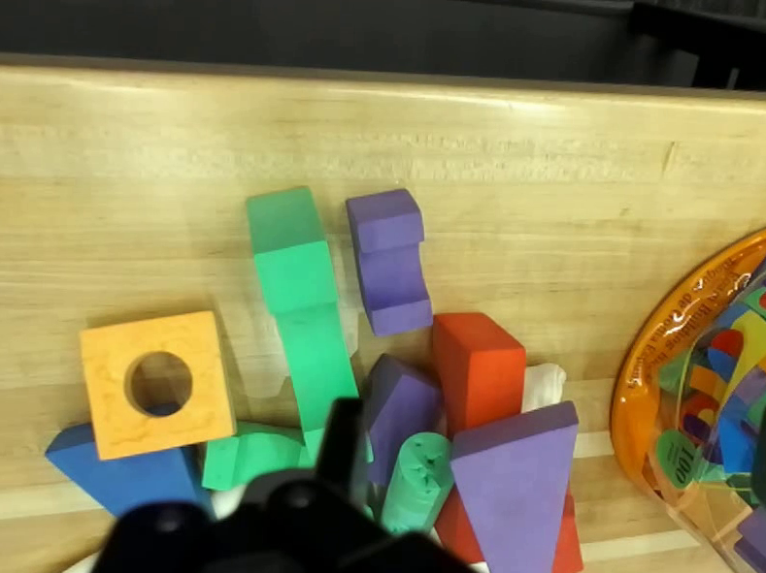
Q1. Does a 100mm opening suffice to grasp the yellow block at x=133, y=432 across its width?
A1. Yes.

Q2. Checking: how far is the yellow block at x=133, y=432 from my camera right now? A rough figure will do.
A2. Its depth is about 40cm.

